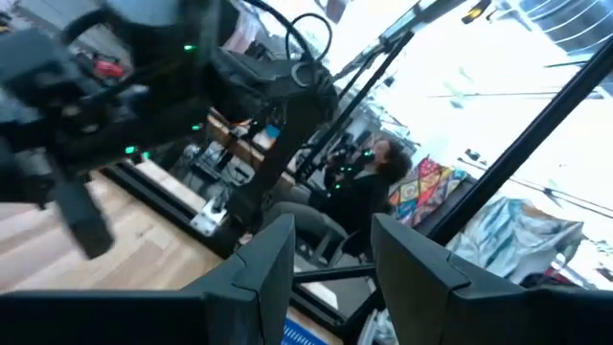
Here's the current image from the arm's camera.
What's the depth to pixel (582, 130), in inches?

117.3 inches

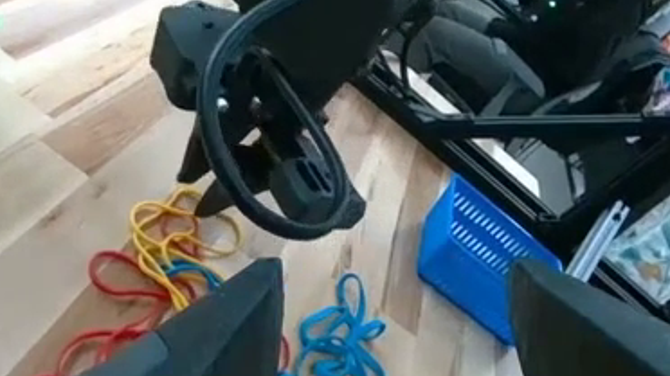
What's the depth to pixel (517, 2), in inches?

76.8 inches

